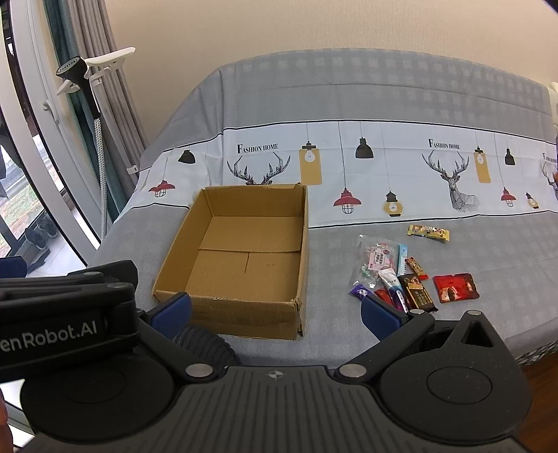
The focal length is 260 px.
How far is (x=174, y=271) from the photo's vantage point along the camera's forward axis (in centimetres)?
52.6

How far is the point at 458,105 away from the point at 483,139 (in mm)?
152

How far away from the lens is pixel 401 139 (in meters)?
0.711

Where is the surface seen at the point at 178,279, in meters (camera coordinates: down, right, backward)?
(0.100, -0.221, -0.539)

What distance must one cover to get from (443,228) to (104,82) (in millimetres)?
1318

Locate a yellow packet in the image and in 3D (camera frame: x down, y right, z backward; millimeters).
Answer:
(428,232), at (-5, 398, -617)

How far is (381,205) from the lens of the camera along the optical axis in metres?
0.703

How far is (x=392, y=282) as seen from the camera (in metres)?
0.523

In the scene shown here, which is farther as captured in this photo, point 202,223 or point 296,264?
point 202,223

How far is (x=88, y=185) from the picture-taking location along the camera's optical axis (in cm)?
98.4

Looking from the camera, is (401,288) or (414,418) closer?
(414,418)

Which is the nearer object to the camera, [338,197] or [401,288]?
[401,288]

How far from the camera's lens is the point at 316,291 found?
1.857ft

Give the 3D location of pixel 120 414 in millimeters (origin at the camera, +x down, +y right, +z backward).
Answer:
(37, -33, -36)

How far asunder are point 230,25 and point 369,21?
1.649 feet

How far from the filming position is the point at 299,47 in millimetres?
754

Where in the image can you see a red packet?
(455, 287)

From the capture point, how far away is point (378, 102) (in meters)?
0.701

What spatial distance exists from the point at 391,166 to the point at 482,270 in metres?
0.403
